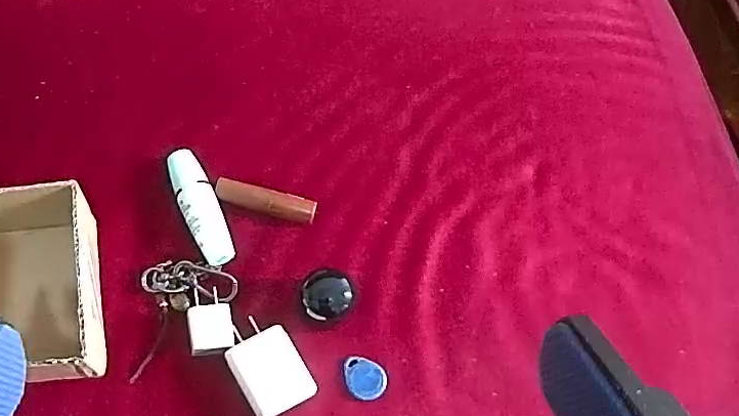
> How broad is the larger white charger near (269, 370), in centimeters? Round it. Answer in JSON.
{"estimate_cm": 5}
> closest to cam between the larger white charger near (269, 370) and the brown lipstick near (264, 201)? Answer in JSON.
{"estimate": "larger white charger"}
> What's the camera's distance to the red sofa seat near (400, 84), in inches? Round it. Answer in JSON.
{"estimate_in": 20}
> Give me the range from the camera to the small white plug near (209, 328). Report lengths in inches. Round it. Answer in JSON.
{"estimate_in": 16}
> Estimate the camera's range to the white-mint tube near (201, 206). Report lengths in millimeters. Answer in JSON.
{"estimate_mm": 434}
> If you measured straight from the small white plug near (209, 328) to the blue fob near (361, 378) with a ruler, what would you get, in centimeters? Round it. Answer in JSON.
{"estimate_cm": 11}
